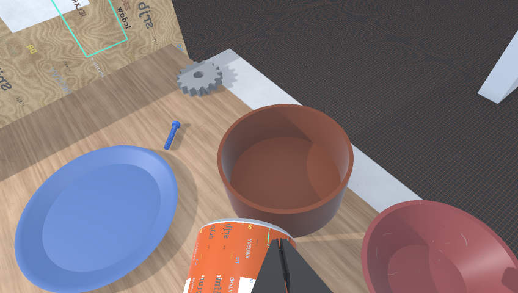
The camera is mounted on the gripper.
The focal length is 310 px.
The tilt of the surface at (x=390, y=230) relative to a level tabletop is 54 degrees.
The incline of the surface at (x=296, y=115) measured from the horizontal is 89 degrees.
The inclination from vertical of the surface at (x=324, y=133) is 1 degree.
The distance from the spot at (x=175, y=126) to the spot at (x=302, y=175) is 0.155 m.
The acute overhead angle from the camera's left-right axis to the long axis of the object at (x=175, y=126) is 81 degrees.
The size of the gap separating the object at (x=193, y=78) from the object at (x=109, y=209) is 0.094 m.
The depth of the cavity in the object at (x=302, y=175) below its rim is 0.044 m.
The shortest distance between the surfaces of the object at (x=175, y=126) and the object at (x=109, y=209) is 0.013 m.
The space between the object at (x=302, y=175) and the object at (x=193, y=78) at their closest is 0.102 m.
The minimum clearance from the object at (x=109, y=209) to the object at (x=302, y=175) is 0.046 m.
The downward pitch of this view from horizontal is 52 degrees.
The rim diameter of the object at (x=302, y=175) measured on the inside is 0.107 m.
